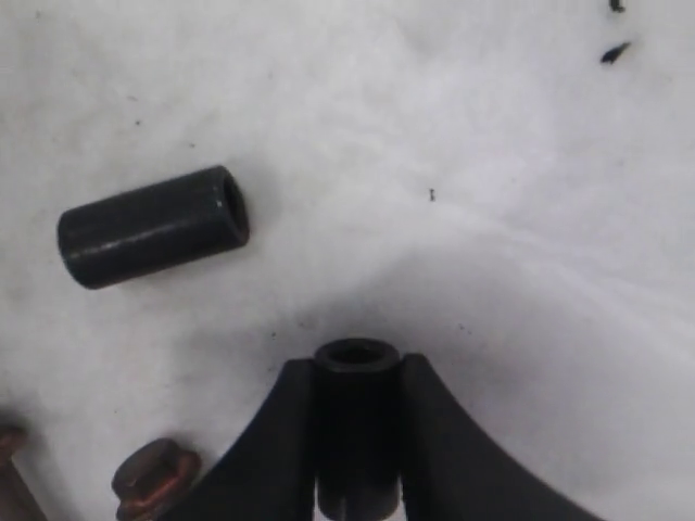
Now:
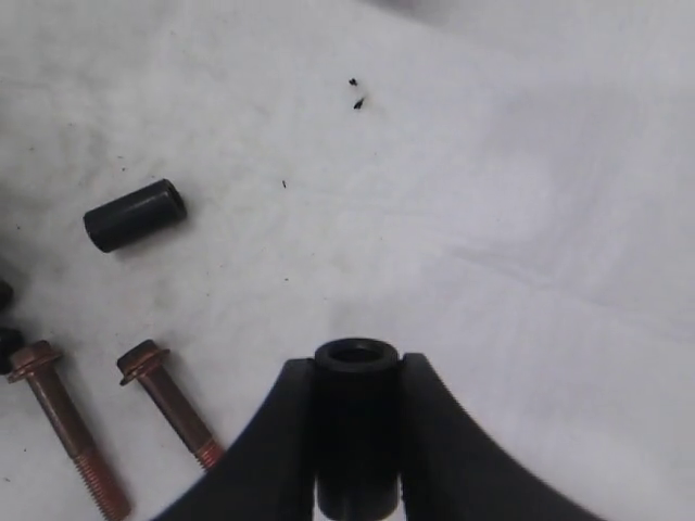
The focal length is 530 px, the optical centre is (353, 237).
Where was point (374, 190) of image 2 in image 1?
[600, 228]
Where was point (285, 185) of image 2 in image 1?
[433, 196]
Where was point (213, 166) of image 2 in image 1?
[307, 141]
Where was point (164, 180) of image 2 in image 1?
[217, 168]
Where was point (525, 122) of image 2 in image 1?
out of view
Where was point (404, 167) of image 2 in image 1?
[668, 193]
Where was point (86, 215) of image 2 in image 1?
[63, 219]
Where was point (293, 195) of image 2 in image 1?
[445, 217]
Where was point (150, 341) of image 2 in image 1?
[168, 440]
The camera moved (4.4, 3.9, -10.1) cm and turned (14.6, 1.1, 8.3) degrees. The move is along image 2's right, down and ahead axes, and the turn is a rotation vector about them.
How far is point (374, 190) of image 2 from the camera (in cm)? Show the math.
Match in image 1: (600, 228)
Lens distortion: small
Without the rotation = (600, 228) rotated by (-14.6, -1.1, -8.3) degrees = (598, 329)
Parallax in x = 598 − 374 = 224 px
Pixels from centre = 598 − 353 = 245 px
Depth = (focal length × move right − pixels from centre × move ahead) ÷ parallax = (530 × 4.4 − 245 × (-10.1)) ÷ 224 = (2332 − (-2474.5)) ÷ 224 = 4806.5 ÷ 224 = 21.5 cm
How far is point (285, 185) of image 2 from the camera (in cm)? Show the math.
Match in image 1: (433, 196)
Lens distortion: small
Without the rotation = (433, 196) rotated by (-14.6, -1.1, -8.3) degrees = (426, 321)
Parallax in x = 426 − 285 = 141 px
Pixels from centre = 426 − 353 = 73 px
Depth = (focal length × move right − pixels from centre × move ahead) ÷ parallax = (530 × 4.4 − 73 × (-10.1)) ÷ 141 = (2332 − (-737.3)) ÷ 141 = 3069.3 ÷ 141 = 21.8 cm
